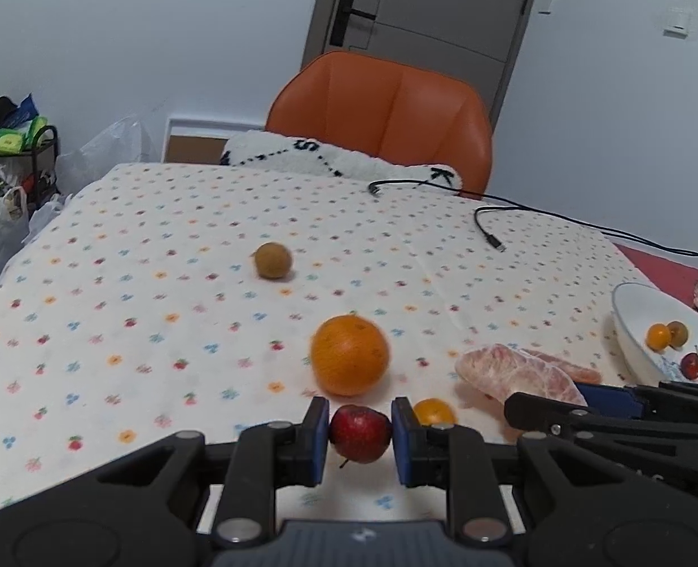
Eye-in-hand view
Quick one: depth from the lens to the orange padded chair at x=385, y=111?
873 mm
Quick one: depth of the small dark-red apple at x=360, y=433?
130 mm
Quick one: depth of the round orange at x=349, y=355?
199 mm
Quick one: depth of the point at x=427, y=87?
848 mm
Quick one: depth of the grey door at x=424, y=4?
1397 mm
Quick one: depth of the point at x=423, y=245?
398 mm
